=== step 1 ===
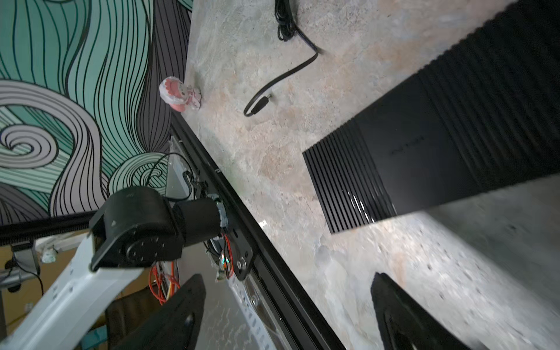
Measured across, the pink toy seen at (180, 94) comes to 0.044 meters.
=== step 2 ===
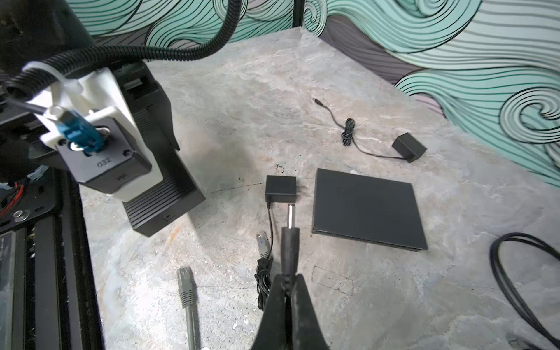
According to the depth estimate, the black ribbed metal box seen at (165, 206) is 0.198 meters from the camera.
